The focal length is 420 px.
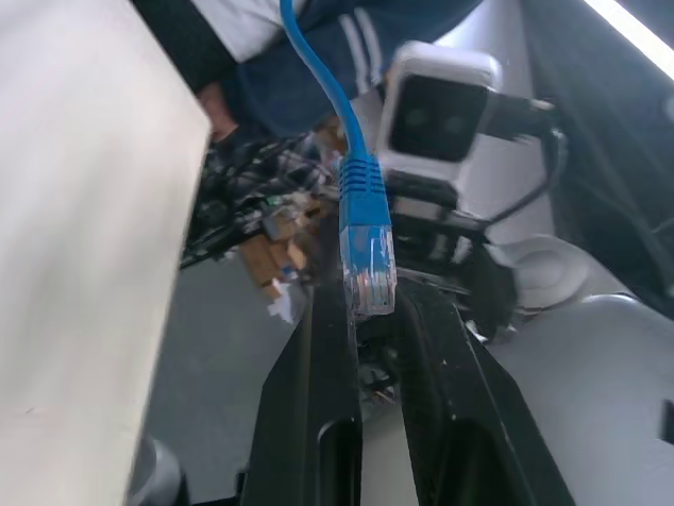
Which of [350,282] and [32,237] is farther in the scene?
[32,237]

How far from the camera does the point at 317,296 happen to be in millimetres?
80

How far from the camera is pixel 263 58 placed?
647 mm

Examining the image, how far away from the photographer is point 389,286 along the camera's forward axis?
9.0 cm

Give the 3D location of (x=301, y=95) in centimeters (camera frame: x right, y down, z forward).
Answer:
(-5.7, -25.4, 67.2)

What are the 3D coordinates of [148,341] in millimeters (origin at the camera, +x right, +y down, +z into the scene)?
(-129, 61, 285)

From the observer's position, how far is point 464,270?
0.636 feet

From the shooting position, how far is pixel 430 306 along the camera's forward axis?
0.077 m

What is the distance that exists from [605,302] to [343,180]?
9.86 inches

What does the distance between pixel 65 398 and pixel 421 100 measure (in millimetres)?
225

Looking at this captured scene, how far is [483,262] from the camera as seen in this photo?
0.182 meters

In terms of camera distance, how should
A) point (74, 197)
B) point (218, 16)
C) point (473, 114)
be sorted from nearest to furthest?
point (473, 114) → point (74, 197) → point (218, 16)

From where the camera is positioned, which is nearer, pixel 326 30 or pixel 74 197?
pixel 74 197

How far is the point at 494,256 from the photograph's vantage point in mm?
181

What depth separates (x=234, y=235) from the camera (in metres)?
1.194

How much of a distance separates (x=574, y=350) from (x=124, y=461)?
10.56 inches

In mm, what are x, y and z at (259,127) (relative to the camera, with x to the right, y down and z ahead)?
(-127, -209, 692)

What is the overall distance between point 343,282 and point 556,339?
229mm

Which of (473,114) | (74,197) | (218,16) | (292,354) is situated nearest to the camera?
(292,354)

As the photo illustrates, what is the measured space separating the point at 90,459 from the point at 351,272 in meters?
0.201

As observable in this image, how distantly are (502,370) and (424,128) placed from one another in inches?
5.59

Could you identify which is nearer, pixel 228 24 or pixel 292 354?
pixel 292 354

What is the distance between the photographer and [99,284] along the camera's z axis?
264mm
